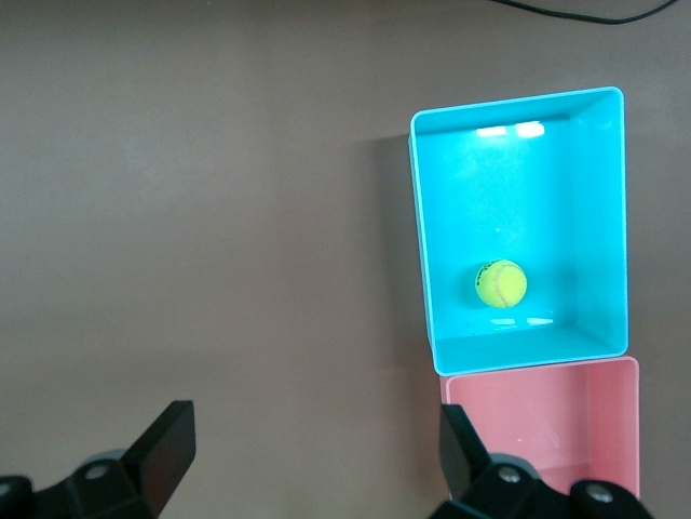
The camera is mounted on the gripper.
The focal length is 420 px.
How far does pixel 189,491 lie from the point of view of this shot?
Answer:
~661 mm
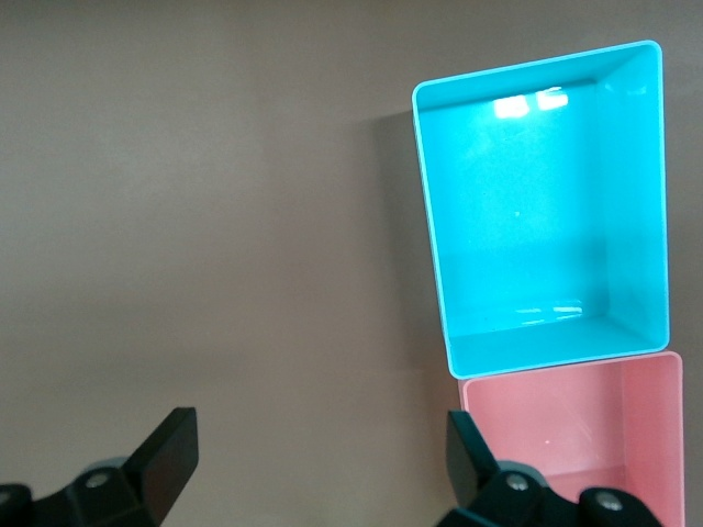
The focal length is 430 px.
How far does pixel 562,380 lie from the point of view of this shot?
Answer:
~578 mm
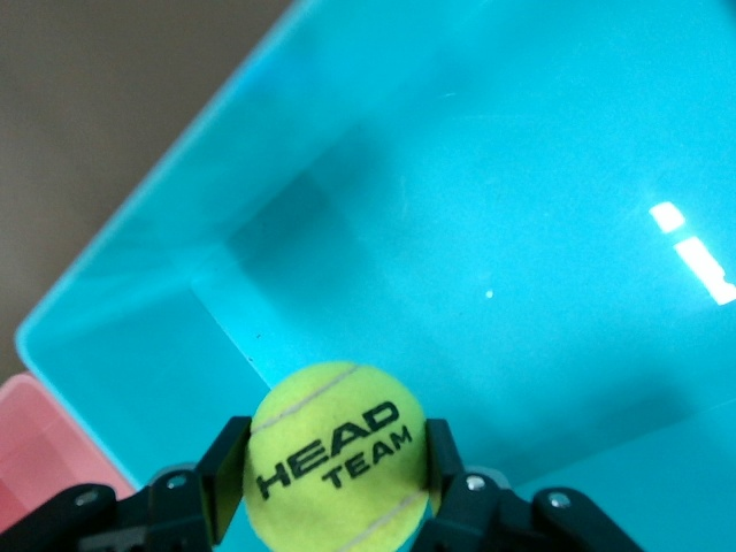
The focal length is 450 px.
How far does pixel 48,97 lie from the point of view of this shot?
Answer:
~277 mm
